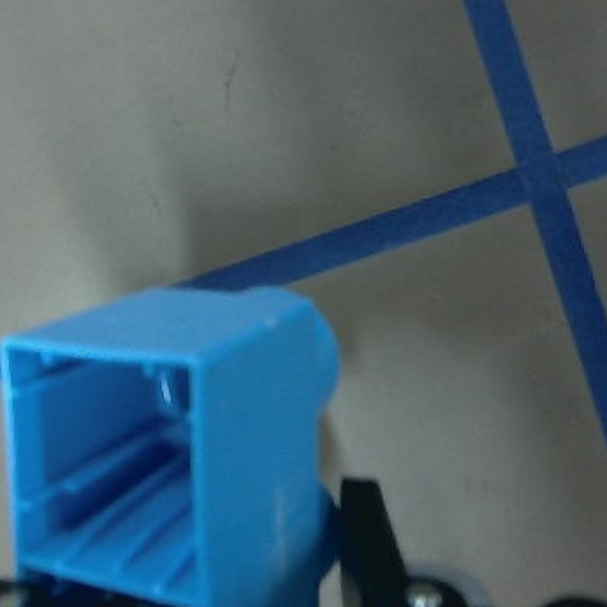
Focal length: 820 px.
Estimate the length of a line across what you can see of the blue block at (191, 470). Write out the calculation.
True span ≈ 5.2 cm
Opposite edges: (9, 470), (315, 470)
Span in the image = 315 - 9 = 306 px
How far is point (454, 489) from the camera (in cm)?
22.3
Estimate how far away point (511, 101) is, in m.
0.215
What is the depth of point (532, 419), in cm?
22.1
